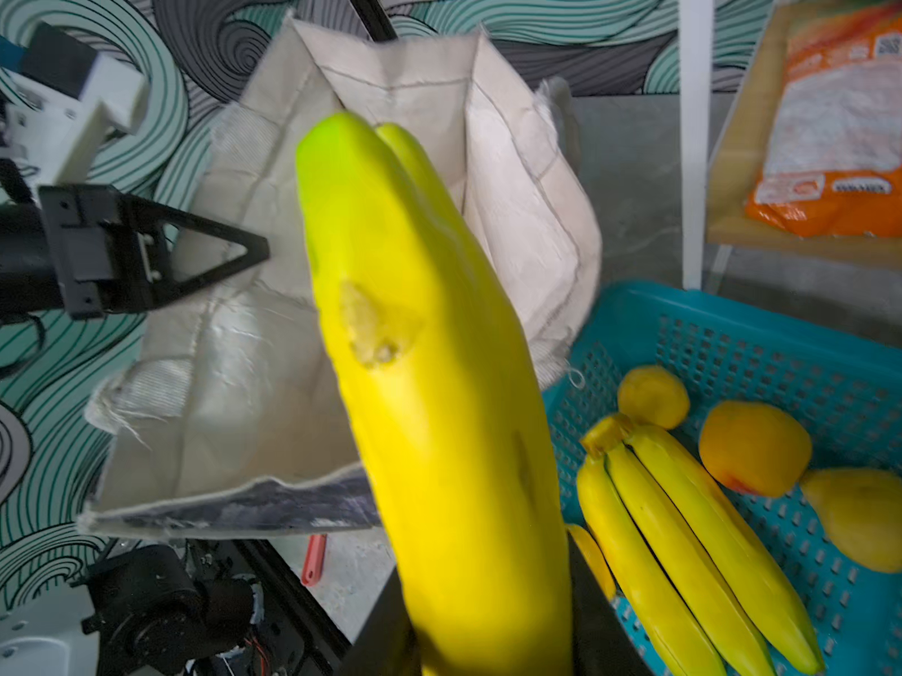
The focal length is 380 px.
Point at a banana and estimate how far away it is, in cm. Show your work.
Position in the image: (754, 576)
Opposite edges: (712, 560), (753, 531)
Apparent size = sqrt((753 - 712)^2 + (560 - 531)^2) = 50 px
Real size ≈ 3.3 cm
Distance = focal length * real size / apparent size = 380 * 3.3 / 50 = 25.1 cm
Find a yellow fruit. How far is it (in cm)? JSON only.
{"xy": [878, 517], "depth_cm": 22.5}
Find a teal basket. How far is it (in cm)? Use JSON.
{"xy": [885, 407], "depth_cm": 22.7}
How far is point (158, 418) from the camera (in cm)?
21.5
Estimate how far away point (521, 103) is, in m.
0.267
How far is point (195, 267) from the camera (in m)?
0.257
